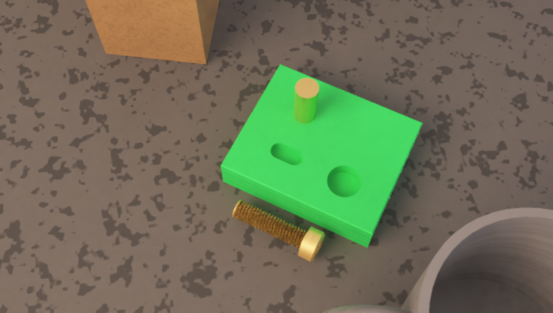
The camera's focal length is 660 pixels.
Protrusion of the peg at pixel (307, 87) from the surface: 2 cm
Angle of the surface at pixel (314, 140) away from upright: 90 deg
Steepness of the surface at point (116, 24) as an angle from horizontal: 90 deg
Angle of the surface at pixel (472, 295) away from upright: 90 deg
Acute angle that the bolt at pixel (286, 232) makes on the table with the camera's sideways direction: 27 deg
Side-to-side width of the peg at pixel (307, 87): 1 cm
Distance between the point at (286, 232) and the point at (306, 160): 3 cm
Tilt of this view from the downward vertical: 26 deg
